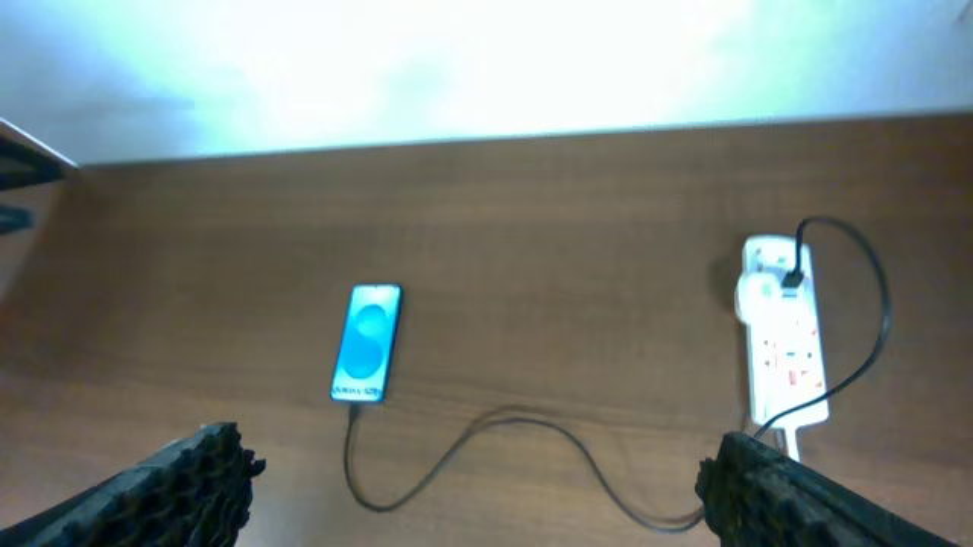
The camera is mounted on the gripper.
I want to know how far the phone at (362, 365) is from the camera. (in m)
0.631
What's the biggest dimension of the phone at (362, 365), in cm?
15.9
